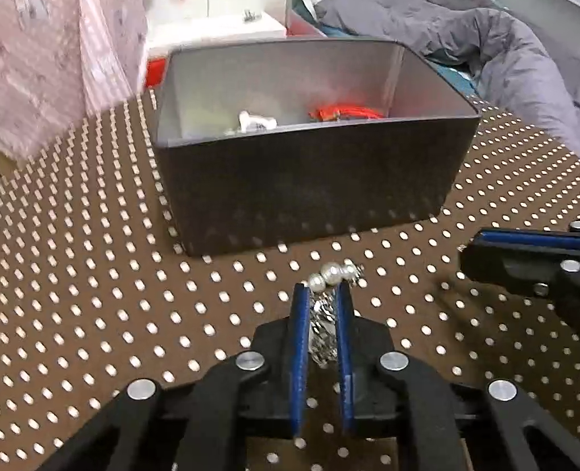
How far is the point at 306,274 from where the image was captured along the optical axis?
0.162m

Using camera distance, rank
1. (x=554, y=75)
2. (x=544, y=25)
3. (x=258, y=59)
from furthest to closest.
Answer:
(x=544, y=25)
(x=554, y=75)
(x=258, y=59)

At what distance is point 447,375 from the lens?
130 mm

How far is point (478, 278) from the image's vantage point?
129 mm

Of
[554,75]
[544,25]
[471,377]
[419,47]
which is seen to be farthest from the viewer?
[544,25]

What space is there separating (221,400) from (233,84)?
0.577ft

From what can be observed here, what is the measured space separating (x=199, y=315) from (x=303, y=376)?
0.078 m

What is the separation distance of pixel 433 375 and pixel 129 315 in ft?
0.416

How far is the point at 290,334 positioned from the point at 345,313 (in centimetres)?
1.8

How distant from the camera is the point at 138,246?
0.167 meters

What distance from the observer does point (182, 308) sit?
0.486 ft

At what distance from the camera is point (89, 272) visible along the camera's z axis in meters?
0.155

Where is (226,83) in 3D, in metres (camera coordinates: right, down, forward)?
(-0.039, -0.088, 0.190)

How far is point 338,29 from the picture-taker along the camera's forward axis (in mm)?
1133

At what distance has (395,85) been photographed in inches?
8.20

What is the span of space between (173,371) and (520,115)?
0.821 m

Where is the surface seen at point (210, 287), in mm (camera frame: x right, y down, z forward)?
(-36, 24, 156)

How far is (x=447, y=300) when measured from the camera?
6.04 inches

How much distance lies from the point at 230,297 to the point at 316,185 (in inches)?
2.43

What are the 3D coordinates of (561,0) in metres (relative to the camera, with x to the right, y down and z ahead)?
(1.301, -1.125, 1.020)

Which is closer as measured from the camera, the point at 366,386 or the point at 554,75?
the point at 366,386

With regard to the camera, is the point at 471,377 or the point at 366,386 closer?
the point at 366,386
